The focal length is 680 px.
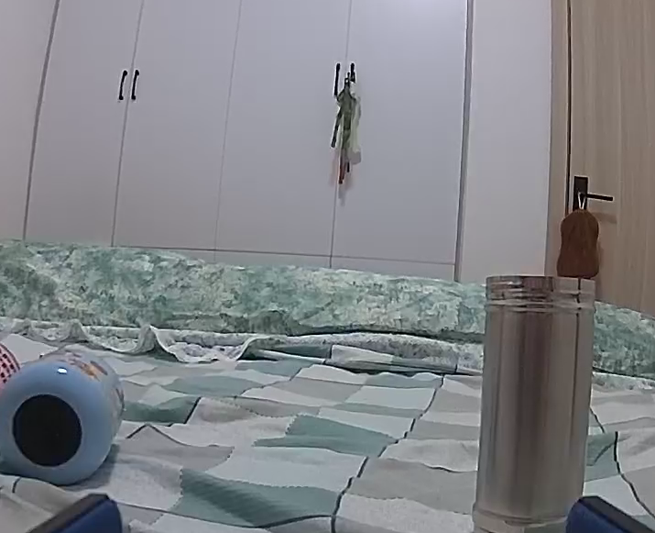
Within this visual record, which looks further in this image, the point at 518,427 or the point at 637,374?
the point at 637,374

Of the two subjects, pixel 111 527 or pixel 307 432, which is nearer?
pixel 111 527

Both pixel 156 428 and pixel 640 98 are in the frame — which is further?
pixel 640 98

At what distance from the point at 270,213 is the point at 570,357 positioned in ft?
7.04

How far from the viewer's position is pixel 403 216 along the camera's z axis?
2.37 m

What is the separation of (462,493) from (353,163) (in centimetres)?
204.5

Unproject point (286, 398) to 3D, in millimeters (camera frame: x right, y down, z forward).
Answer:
(-48, 153, 786)

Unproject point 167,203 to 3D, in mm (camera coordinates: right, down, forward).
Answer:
(-605, -244, 2537)

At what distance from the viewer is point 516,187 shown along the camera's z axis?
2.31m

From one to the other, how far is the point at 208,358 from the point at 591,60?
1881mm

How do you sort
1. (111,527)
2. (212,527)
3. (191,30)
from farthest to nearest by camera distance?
(191,30), (212,527), (111,527)

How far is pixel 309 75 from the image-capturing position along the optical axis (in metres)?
2.47

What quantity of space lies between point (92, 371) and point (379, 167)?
2.03 metres

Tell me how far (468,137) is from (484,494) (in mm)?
2108

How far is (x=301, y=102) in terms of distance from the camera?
2464 millimetres

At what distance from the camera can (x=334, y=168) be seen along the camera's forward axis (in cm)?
242.4

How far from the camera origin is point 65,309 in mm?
1274

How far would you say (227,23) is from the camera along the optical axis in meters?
2.54

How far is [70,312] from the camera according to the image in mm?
1266

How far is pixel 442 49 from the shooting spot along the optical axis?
2.38 meters

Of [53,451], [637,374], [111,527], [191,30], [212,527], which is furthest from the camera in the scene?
[191,30]

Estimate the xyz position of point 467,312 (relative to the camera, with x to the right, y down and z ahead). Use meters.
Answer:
(0.238, 0.076, 1.145)

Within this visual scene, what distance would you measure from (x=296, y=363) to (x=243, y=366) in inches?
3.26
